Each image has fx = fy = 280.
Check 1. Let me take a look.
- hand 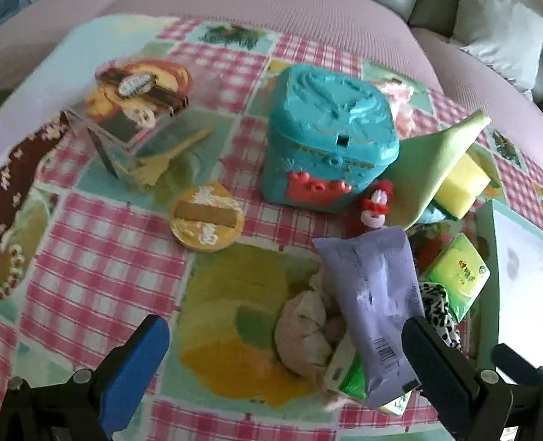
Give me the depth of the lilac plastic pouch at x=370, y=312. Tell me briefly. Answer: Estimated at 5.2 inches.
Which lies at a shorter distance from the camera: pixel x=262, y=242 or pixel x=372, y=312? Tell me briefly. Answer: I'd say pixel x=372, y=312.
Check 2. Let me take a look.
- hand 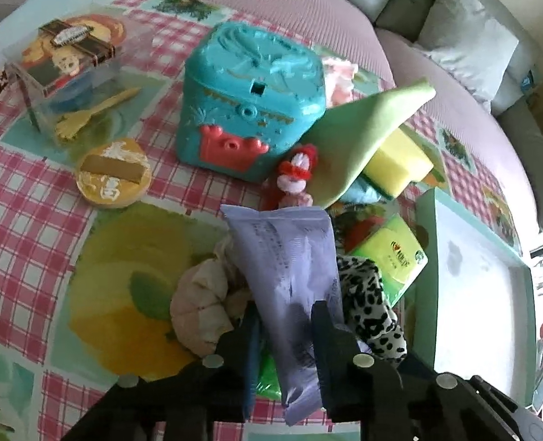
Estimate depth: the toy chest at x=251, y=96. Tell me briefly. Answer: I'd say 5.0 inches.
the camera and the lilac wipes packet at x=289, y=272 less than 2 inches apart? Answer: no
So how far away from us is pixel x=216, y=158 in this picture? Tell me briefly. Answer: About 7.0 inches from the camera.
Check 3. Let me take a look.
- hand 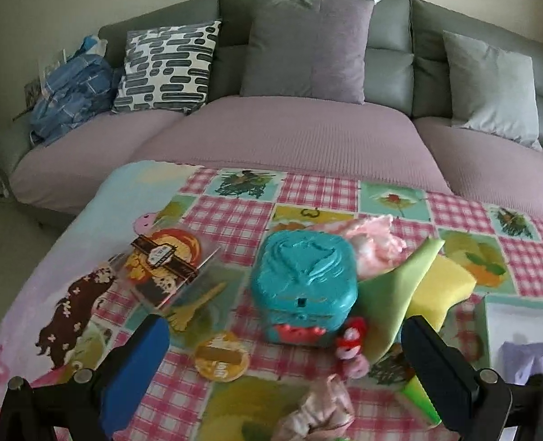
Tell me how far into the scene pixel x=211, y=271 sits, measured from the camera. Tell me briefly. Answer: It's 12.9 inches away.
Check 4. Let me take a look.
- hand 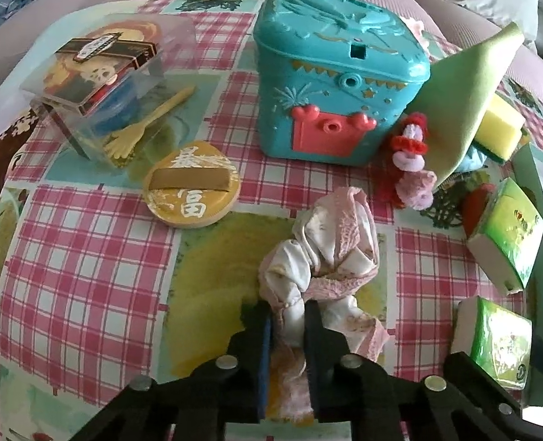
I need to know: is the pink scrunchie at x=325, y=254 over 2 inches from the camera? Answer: yes
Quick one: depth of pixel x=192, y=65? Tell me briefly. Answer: I'd say 8.1 inches.
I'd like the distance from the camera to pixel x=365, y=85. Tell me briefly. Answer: About 4.1 inches from the camera.
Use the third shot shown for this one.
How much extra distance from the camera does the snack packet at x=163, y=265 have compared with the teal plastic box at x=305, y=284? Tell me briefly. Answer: It's 2.1 inches farther away.
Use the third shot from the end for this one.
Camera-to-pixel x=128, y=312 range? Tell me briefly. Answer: That's 5.3 inches.
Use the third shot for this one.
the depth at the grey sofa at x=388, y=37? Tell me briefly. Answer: That's 32.6 inches.
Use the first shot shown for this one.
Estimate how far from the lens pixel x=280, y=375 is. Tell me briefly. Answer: Close to 6.2 inches.
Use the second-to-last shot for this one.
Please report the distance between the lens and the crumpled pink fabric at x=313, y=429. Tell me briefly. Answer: The crumpled pink fabric at x=313, y=429 sits about 6.8 inches away.
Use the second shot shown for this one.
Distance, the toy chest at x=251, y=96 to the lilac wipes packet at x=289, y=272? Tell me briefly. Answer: Straight line: 3.4 inches.
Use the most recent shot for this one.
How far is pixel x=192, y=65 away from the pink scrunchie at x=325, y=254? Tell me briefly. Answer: Best guess: 7.7 inches.
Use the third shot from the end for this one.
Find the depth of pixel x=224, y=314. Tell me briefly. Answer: 5.5 inches.
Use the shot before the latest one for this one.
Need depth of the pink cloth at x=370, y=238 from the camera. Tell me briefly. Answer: That's 10.2 inches.
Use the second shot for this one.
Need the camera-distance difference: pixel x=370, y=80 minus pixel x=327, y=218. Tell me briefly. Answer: It's 8.7 inches deeper.
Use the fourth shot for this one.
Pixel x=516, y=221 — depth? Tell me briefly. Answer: It's 4.7 inches away.
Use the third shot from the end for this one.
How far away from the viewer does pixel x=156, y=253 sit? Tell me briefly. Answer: Close to 6.2 inches.
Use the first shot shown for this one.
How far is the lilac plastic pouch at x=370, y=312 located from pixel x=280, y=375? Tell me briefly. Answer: My estimate is 2.9 inches.
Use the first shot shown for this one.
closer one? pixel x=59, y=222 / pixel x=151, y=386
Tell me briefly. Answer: Pixel x=151, y=386 is closest.
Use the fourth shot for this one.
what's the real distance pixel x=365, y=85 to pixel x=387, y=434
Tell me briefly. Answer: It comes to 4.8 inches.
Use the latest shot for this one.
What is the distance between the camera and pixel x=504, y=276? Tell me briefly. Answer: About 4.6 inches.
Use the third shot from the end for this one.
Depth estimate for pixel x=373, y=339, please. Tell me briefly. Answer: Approximately 5.2 inches.
